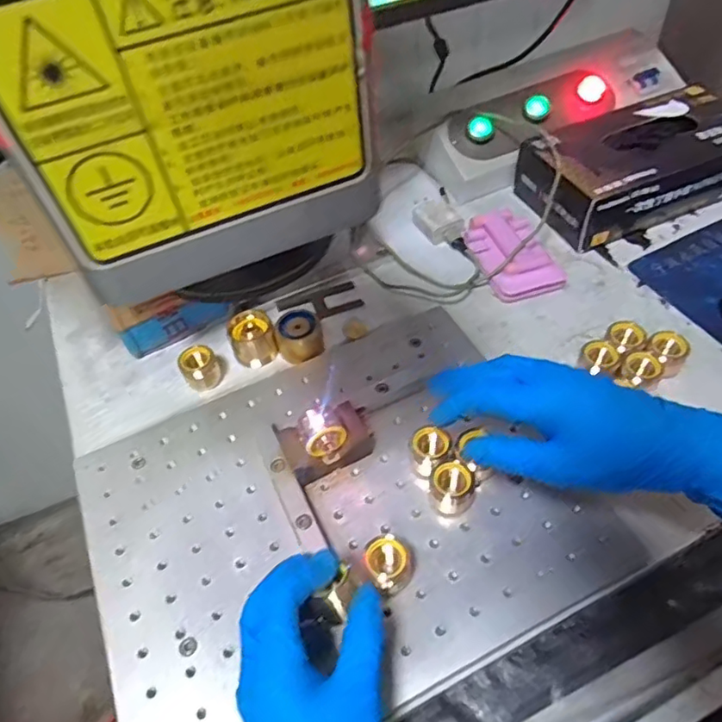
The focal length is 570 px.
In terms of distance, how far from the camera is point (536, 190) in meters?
0.596

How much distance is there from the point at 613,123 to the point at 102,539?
2.035ft

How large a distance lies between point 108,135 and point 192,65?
0.088 ft

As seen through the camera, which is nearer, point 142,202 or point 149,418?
point 142,202

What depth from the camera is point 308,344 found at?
1.669 ft

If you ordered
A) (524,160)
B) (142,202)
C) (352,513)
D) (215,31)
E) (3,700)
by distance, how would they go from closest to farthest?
(215,31) < (142,202) < (352,513) < (524,160) < (3,700)

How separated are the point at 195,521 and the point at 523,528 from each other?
0.234 metres

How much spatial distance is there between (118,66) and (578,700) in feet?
1.464

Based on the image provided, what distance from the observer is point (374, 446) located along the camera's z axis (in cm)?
44.3

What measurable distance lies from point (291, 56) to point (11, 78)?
6.4cm

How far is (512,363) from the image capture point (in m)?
0.378

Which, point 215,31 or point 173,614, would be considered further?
point 173,614

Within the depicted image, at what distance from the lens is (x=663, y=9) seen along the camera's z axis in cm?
88.4

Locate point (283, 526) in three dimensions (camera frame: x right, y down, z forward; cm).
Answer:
(-5.5, 11.8, 40.8)

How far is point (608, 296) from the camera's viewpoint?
532 mm

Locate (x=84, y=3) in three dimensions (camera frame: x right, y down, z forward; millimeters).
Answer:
(-58, -75, 119)

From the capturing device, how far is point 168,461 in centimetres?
45.3

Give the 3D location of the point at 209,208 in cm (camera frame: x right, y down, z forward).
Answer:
(-4.3, -4.4, 16.4)

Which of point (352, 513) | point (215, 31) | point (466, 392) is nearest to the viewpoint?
point (215, 31)

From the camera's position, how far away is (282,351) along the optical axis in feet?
1.687

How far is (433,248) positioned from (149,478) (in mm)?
355

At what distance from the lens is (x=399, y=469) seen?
43.1cm
